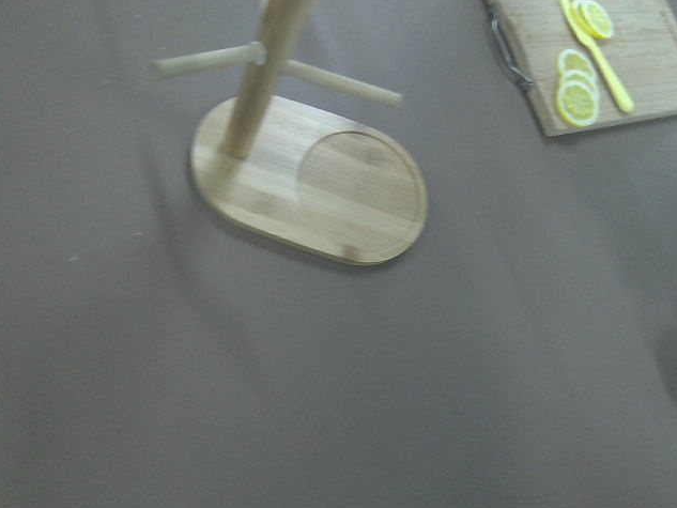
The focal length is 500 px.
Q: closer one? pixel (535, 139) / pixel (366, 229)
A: pixel (366, 229)
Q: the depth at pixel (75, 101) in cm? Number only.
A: 39.7
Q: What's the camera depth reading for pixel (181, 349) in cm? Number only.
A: 36.7
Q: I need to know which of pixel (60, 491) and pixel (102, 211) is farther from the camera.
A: pixel (102, 211)
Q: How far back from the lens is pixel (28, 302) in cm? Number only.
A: 34.2
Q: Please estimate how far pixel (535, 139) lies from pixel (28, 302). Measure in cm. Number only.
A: 52.0
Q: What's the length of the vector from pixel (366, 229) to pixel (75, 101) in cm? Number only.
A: 26.0
